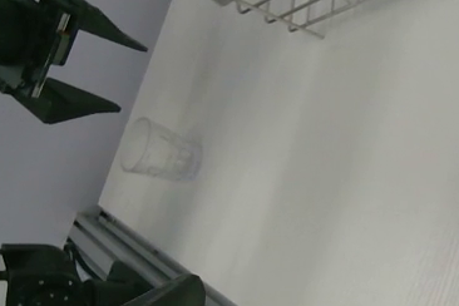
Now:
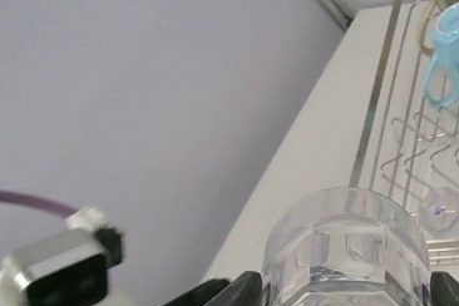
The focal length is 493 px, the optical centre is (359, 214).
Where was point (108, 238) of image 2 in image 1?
moved
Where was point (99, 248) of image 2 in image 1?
moved
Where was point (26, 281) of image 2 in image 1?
moved
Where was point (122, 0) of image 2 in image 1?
out of view
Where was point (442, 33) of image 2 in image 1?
out of view
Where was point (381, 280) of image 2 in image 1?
moved
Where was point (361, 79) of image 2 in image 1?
out of view
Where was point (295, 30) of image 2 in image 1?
out of view
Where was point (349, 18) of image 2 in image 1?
out of view
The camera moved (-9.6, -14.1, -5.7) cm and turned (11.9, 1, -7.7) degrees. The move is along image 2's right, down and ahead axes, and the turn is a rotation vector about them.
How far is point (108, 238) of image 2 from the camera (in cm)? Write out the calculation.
Same point in image 1: it moved, so can't triangulate
Depth ≈ 26.5 cm
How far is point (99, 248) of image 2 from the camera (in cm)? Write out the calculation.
Same point in image 1: it moved, so can't triangulate
Depth ≈ 25.5 cm
